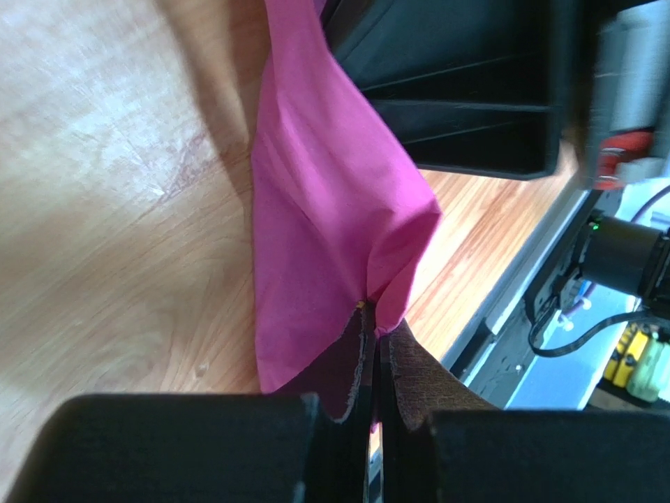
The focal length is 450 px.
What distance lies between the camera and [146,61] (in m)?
0.112

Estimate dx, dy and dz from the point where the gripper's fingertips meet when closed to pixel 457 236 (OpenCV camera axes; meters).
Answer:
(0.054, -0.029, 0.099)

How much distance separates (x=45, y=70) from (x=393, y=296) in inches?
3.72

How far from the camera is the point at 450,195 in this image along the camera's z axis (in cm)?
22.8

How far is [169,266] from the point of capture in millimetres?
133

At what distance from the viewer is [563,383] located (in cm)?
57.4

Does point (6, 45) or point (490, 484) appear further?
point (6, 45)

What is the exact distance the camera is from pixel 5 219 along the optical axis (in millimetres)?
103

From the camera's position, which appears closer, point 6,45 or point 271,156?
point 6,45

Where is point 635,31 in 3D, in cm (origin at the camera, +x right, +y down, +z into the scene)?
(4.5, -3.3, 6.4)

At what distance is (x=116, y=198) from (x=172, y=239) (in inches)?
0.74

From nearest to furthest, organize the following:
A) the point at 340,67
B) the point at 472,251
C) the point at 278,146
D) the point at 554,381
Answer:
the point at 340,67 < the point at 278,146 < the point at 472,251 < the point at 554,381

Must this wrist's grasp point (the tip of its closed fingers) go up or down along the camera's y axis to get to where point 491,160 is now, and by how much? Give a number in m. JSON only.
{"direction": "up", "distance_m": 0.044}

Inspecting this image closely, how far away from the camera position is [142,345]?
0.135m

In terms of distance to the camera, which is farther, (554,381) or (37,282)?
(554,381)

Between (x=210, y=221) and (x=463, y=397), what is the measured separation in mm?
92

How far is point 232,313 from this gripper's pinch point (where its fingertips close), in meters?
0.048

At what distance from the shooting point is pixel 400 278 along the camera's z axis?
4.96 inches

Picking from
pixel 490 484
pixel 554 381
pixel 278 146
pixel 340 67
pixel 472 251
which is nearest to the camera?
pixel 490 484

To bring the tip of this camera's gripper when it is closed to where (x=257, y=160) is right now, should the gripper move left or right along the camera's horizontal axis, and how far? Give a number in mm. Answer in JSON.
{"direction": "left", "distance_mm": 37}

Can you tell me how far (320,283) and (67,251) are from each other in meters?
0.068

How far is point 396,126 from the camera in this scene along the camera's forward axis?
0.119m

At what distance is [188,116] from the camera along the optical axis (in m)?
0.123

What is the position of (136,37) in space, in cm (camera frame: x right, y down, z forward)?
(-4.5, -4.9, 10.8)

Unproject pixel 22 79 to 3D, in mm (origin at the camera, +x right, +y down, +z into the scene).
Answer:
(-62, -34, 97)

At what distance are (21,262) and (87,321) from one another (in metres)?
0.022

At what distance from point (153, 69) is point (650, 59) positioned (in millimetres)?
105
